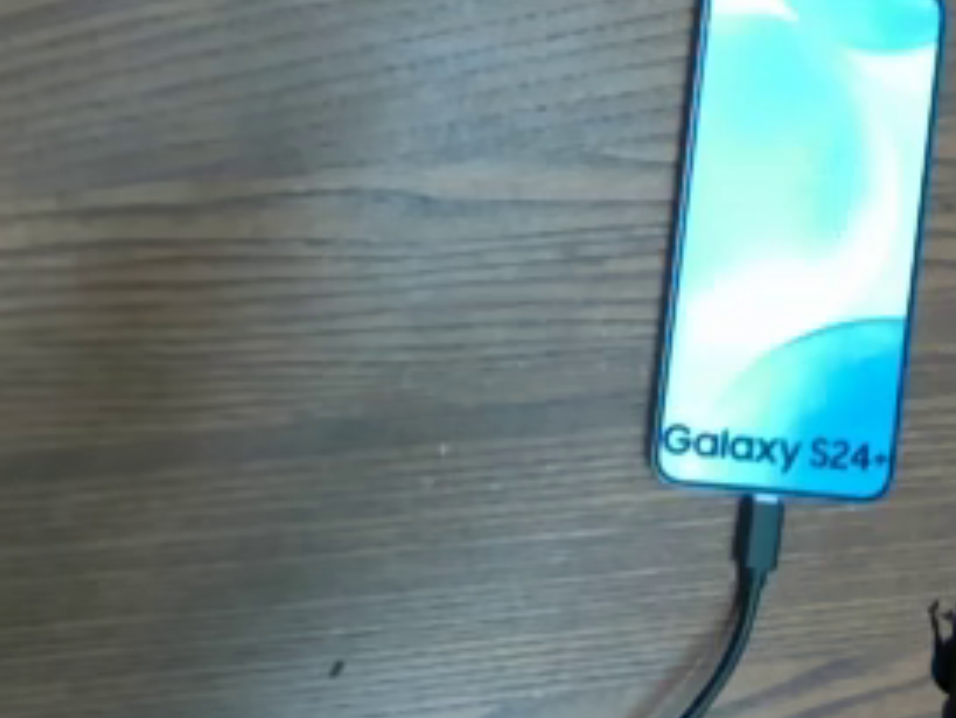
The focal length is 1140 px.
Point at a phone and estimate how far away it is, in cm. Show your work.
Position in the image: (803, 232)
Endpoints: (678, 219), (918, 245)
Apparent size = √((918 - 678)² + (245 - 219)²) = 241 px
True size ≈ 7.4 cm
Depth = focal length × true size / apparent size = 1140 × 7.4 / 241 = 35.0 cm
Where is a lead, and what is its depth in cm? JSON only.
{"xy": [747, 590], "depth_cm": 34.3}
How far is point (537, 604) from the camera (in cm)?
34.2
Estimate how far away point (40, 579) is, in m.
0.328
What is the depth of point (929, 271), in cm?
35.4
